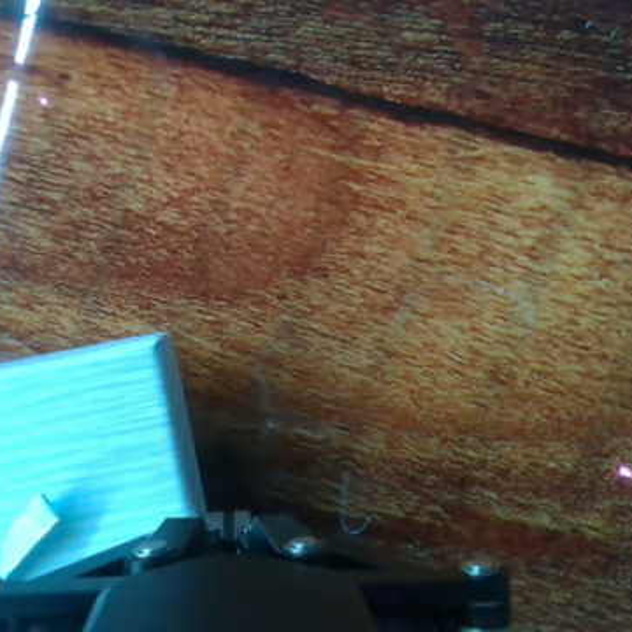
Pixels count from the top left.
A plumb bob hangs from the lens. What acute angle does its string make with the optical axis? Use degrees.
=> approx. 10°
